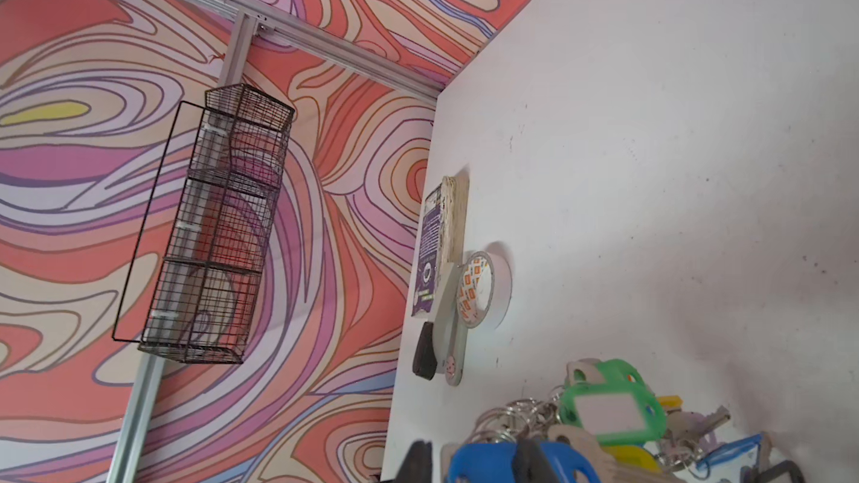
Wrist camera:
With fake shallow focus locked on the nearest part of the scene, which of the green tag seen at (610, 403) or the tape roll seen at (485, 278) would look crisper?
the green tag
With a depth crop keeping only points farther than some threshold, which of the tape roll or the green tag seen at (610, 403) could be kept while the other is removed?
the tape roll
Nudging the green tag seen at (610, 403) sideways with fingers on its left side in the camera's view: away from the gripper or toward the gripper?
away from the gripper
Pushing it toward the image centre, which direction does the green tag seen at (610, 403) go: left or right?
left
